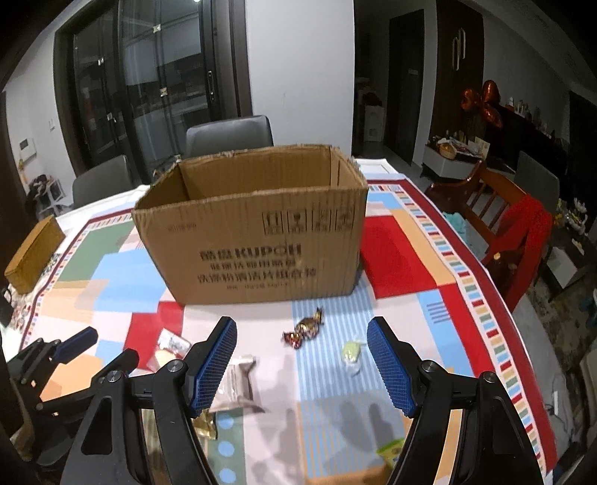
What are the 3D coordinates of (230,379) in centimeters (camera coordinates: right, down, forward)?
(-7.0, 11.9, 19.2)

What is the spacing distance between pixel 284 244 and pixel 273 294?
8.0 centimetres

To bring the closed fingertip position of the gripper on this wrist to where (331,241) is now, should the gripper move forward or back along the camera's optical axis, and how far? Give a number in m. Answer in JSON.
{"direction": "forward", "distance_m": 0.090}

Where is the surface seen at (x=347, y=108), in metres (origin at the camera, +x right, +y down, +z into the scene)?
(0.271, -0.881, 1.146)

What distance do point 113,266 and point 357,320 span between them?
454 millimetres

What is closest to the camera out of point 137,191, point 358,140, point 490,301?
point 490,301

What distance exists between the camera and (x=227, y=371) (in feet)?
0.66

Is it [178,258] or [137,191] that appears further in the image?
[137,191]

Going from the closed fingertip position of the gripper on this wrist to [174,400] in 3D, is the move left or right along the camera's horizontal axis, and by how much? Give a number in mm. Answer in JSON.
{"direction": "left", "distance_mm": 43}

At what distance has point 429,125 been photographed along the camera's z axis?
189.2 centimetres

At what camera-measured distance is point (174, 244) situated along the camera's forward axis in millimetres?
206

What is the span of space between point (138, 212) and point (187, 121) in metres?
1.44

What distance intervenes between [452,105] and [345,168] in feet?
8.32

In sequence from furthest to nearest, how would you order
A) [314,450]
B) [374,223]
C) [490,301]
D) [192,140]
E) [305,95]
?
[305,95]
[192,140]
[374,223]
[490,301]
[314,450]

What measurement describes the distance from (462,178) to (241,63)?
2.21 metres

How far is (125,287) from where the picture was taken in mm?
305

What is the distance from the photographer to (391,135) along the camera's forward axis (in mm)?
2874

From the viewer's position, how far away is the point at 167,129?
3.905 ft

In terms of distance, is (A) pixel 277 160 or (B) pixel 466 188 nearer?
(A) pixel 277 160

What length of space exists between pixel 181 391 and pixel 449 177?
2569 millimetres

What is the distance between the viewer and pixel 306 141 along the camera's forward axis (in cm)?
127.8

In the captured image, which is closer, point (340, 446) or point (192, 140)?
point (340, 446)

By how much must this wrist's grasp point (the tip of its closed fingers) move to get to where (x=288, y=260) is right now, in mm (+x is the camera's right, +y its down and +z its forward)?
(-15, -33, 103)

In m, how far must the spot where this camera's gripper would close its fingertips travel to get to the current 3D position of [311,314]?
0.15

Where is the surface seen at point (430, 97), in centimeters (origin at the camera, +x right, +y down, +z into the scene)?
(134.9, -166.6, 169.9)

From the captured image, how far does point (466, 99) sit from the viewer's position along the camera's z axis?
1473 millimetres

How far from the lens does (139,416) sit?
5.7 centimetres
